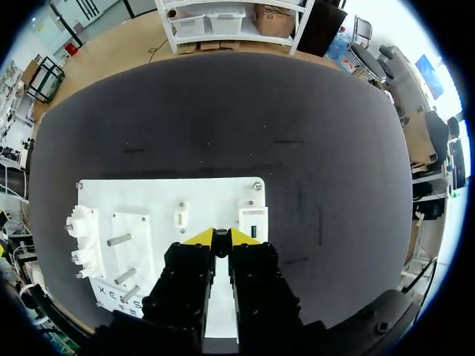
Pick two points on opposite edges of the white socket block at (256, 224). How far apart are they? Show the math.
Physical size ≈ 3.0 cm
Edge pixels: (238, 224), (268, 224)
Size in pixels = 268 - 238 = 30 px
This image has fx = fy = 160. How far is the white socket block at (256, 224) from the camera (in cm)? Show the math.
Depth = focal length * physical size / size in pixels = 160 * 3.0 / 30 = 16.0 cm
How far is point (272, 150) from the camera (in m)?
0.19
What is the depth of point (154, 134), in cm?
19.4
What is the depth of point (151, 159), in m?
0.19
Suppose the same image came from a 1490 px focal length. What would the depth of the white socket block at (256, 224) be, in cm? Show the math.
Depth = focal length * physical size / size in pixels = 1490 * 3.0 / 30 = 149.0 cm
